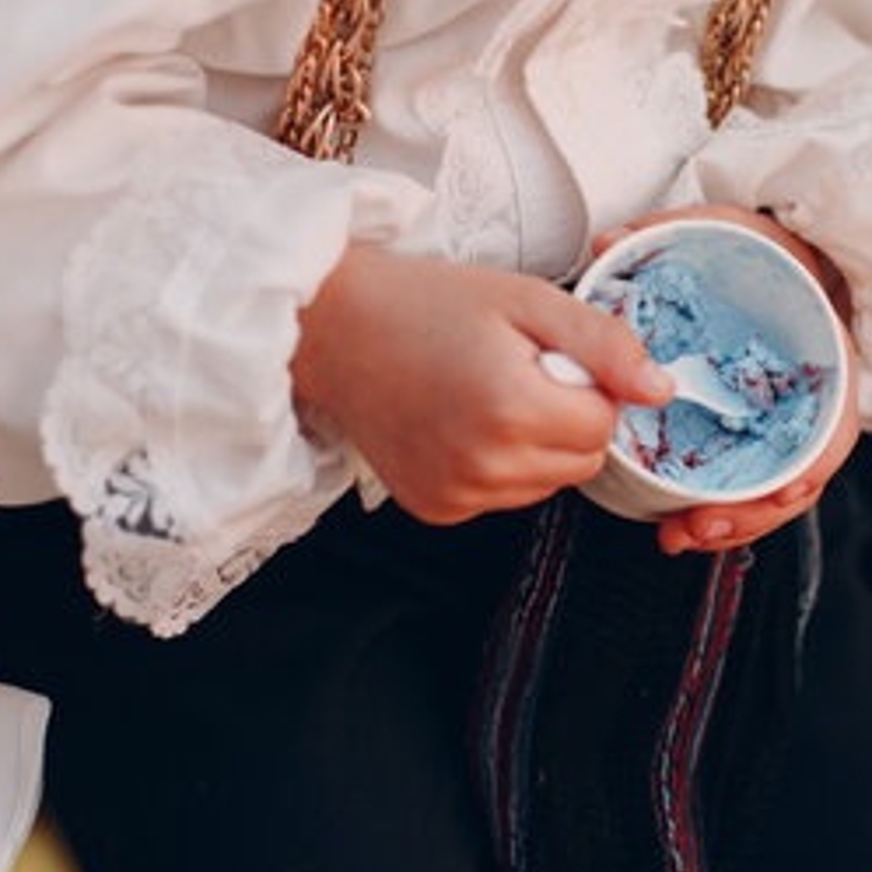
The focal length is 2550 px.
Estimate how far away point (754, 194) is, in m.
0.71
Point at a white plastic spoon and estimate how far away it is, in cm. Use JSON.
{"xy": [681, 376], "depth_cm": 65.5}
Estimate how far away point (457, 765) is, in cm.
73.8
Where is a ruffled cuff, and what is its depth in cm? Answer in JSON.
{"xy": [204, 372], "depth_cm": 60.6}
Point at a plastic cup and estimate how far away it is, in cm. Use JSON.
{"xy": [768, 309], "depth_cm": 67.1}
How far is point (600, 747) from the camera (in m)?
0.72
